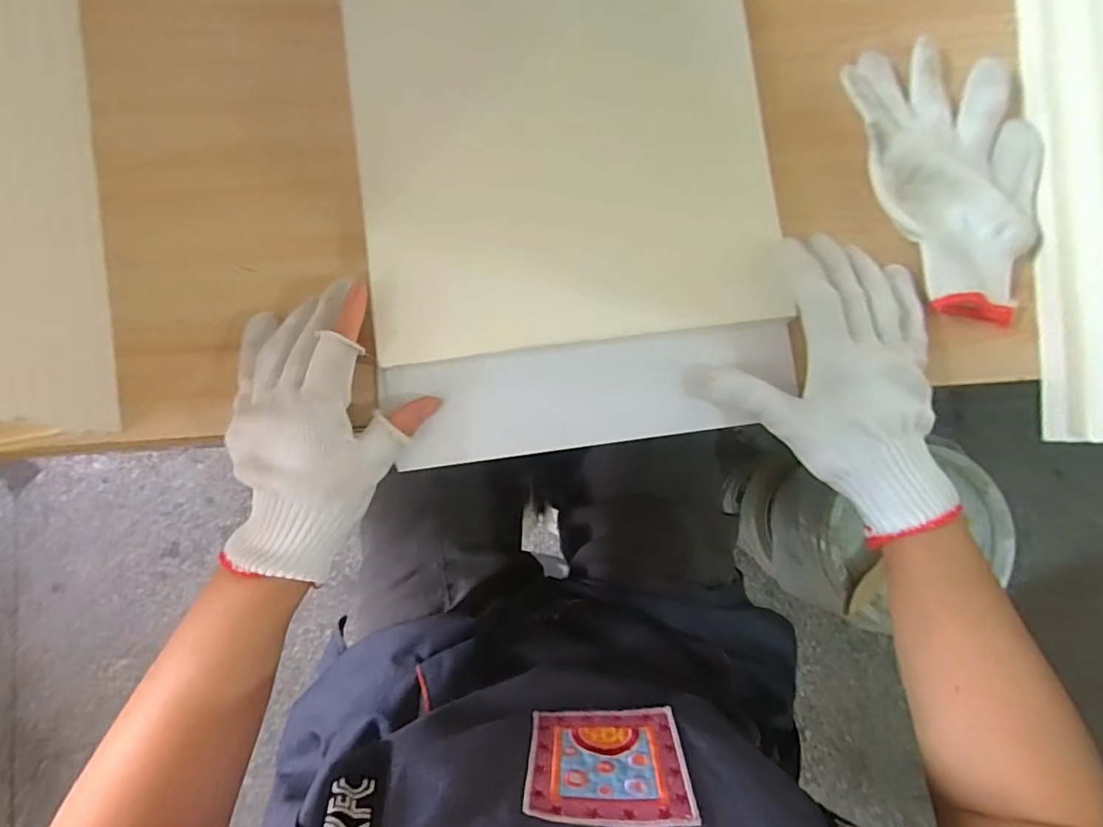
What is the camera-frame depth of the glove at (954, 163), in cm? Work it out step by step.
Edge pixels: (923, 36), (1006, 326)
Real size across the view ≈ 20.0 cm
Apparent size = √((1006 − 923)² + (326 − 36)²) = 302 px
Focal length ≈ 550 px
Depth = focal length × real size ÷ apparent size = 550 × 20.0 ÷ 302 = 36.4 cm
